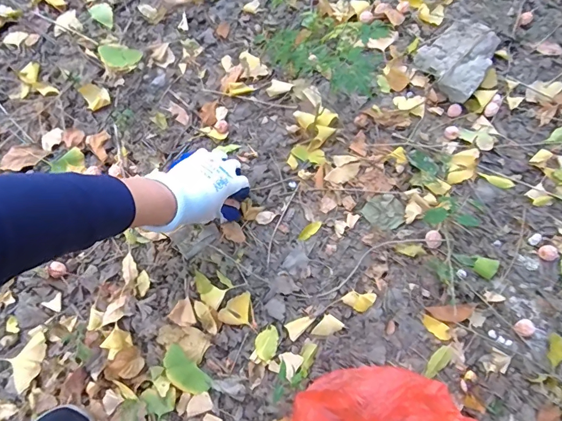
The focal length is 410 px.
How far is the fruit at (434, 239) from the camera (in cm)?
55.9
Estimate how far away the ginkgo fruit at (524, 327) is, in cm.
50.7
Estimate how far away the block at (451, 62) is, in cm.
67.2
